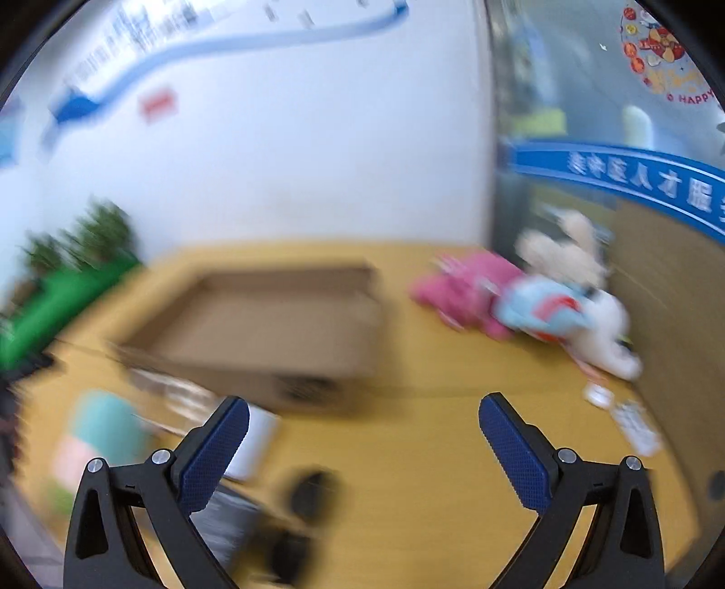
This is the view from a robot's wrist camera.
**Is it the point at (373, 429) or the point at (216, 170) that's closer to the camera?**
The point at (373, 429).

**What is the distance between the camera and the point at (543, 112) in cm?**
About 53.7 centimetres.

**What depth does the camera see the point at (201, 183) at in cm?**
About 99.4 centimetres.

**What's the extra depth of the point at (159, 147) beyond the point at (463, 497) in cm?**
About 63.7 centimetres.

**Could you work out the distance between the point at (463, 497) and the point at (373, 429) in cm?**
About 14.9 centimetres.

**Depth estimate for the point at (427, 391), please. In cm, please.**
About 40.6 centimetres.

